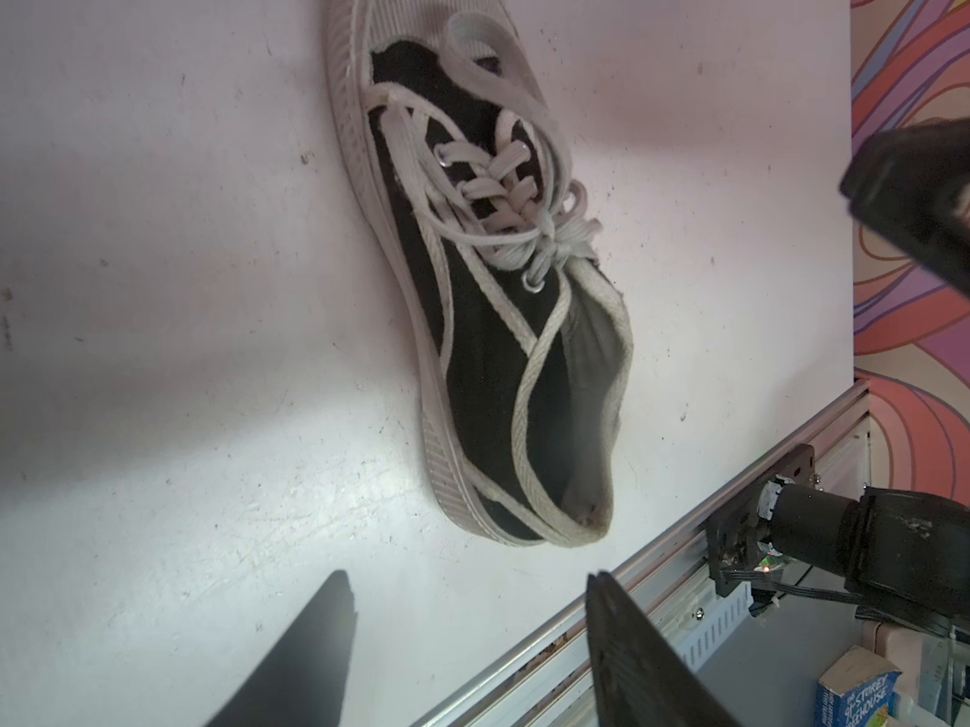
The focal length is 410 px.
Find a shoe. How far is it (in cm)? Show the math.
Location: (453, 144)
Endpoints: (401, 287), (593, 235)
Apparent size = sqrt((593 - 401)^2 + (287 - 235)^2) = 199 px
True size ≈ 7.9 cm
Depth = focal length * true size / apparent size = 410 * 7.9 / 199 = 16.3 cm
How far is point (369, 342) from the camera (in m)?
0.19
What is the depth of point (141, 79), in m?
0.14
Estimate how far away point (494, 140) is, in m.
0.17
